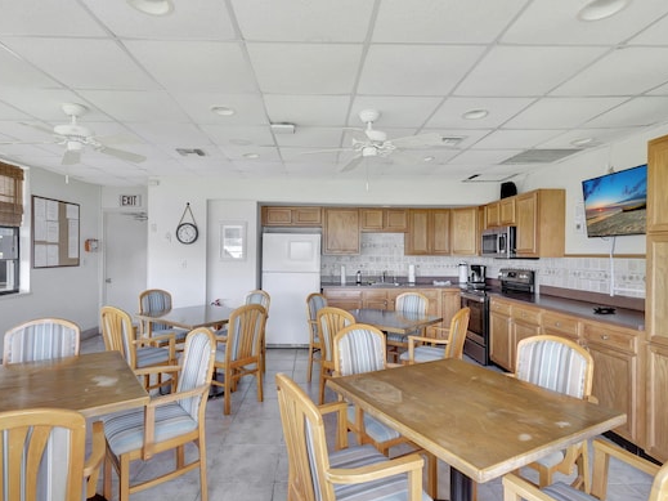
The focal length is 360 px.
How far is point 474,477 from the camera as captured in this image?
112cm

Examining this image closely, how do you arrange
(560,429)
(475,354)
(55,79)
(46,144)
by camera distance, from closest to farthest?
(560,429)
(55,79)
(46,144)
(475,354)

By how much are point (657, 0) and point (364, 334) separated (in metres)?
2.18

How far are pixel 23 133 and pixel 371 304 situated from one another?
14.9 ft

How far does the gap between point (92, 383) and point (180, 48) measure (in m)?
1.84

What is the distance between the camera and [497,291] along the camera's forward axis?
5.05 metres

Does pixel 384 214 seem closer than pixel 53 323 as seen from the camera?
No

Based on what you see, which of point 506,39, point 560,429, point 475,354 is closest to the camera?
point 560,429

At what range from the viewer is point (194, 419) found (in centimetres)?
201

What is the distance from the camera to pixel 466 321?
3.14 m

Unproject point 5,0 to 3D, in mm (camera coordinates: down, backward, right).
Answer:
(-1102, -1548, -1450)

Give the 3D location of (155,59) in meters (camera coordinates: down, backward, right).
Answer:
(-1.10, -2.05, -1.03)

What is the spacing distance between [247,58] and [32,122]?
7.48 ft

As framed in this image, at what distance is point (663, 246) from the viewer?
7.87 feet

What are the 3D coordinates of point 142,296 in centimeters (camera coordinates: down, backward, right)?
(55, -415, -226)

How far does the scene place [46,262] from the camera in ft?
15.8

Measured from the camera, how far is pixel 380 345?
241cm

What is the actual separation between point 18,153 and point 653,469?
5741mm

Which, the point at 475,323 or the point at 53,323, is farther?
the point at 475,323

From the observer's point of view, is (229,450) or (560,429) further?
(229,450)

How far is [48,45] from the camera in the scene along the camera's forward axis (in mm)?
1886

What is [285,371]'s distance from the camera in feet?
14.1

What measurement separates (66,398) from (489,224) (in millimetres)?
5256
